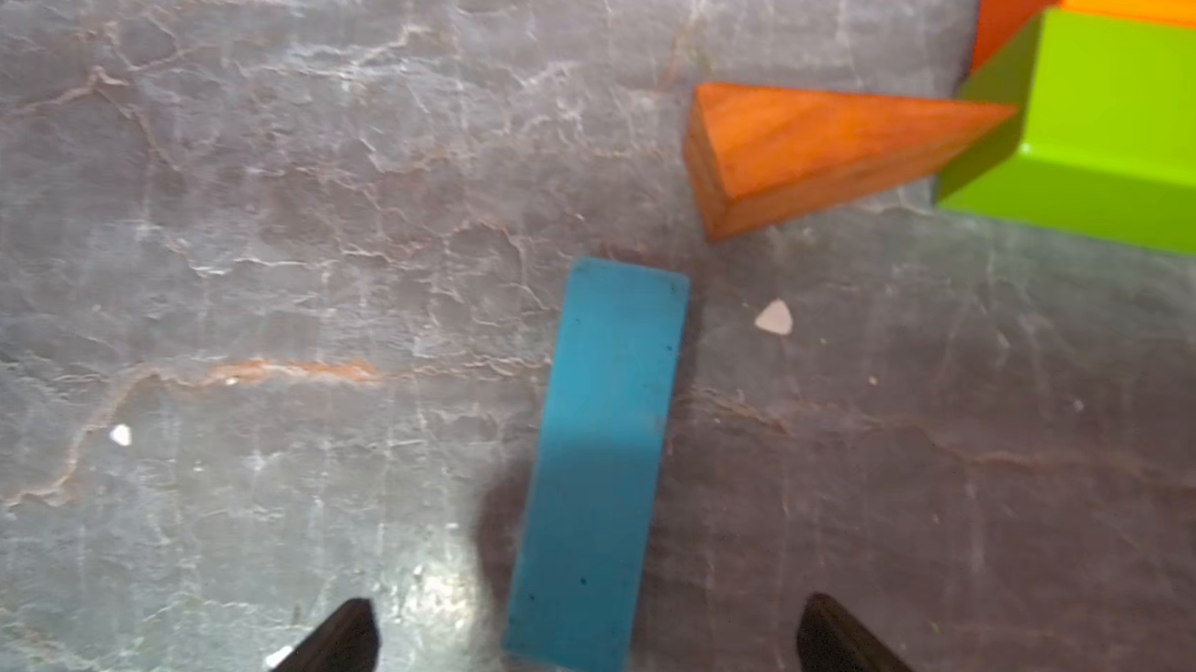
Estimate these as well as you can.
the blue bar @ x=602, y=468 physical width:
2.9 cm
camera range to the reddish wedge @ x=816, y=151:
9.8 cm
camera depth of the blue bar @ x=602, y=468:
11.2 cm
